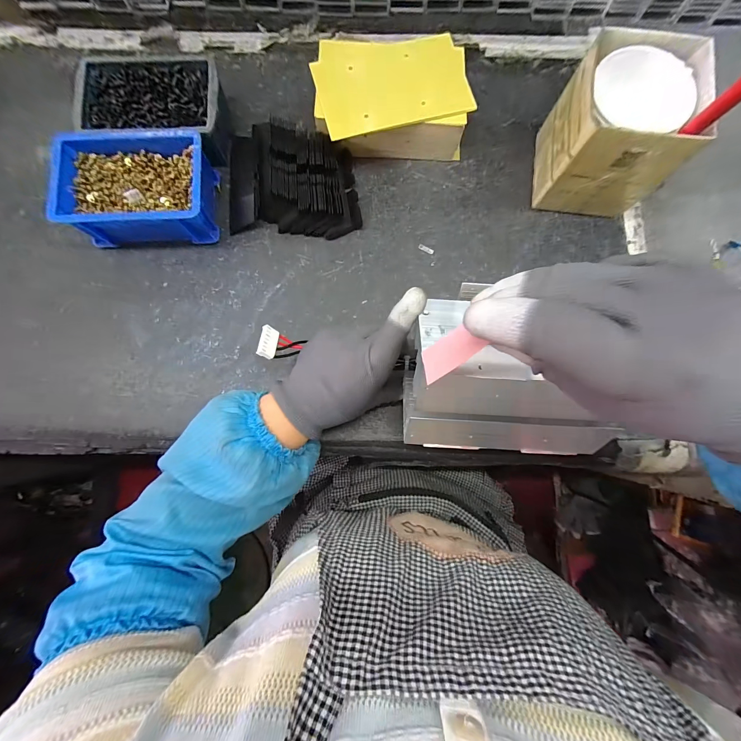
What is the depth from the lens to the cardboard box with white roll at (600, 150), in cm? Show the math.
Edge pixels: (615, 27), (615, 217)
Physical size across the view ≈ 19.7 cm
Size in the image = 217 - 27 = 190 px
Focal length ≈ 320 px
Distance from the camera = focal length * physical size / size in the image = 320 * 19.7 / 190 = 33.2 cm
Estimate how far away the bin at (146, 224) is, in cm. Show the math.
Edge pixels: (48, 183), (218, 183)
Physical size across the view ≈ 18.5 cm
Size in the image = 218 - 48 = 170 px
Distance from the camera = focal length * physical size / size in the image = 320 * 18.5 / 170 = 34.8 cm
